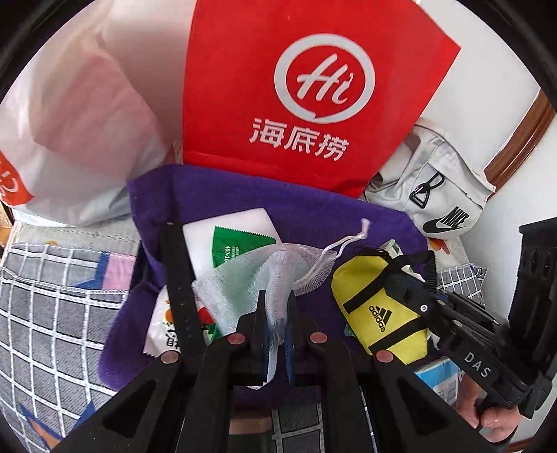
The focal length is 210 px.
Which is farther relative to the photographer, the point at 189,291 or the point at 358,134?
the point at 358,134

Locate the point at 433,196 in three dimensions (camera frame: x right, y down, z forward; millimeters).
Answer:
(238, -68, 251)

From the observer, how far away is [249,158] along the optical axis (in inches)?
8.00

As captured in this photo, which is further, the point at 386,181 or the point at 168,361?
the point at 386,181

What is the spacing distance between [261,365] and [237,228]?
13.0cm

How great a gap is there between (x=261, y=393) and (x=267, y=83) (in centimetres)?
23.8

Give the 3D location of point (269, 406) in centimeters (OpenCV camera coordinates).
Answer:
(-0.4, 11.8, 12.1)

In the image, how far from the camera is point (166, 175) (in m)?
0.182

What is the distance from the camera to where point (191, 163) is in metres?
0.203

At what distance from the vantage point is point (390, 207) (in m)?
0.283

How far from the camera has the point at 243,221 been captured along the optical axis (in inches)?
7.38

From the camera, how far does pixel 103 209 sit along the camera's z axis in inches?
5.94

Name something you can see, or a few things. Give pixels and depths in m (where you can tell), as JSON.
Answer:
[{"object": "grey checked bedcover", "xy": [52, 313]}, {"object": "crumpled white plastic bag", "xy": [70, 139]}, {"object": "tall red paper bag", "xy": [313, 90], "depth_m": 0.141}, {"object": "light grey fabric bag", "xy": [432, 195], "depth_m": 0.251}, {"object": "green label", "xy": [233, 240], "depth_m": 0.165}, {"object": "small yellow zipped pouch", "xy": [379, 313], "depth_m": 0.154}]

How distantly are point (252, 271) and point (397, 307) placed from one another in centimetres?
11.7

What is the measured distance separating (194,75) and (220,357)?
7.34 inches

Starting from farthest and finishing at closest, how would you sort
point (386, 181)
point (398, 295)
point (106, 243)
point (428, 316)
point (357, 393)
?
1. point (386, 181)
2. point (106, 243)
3. point (398, 295)
4. point (428, 316)
5. point (357, 393)

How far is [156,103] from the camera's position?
0.583ft

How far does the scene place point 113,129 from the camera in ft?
0.371
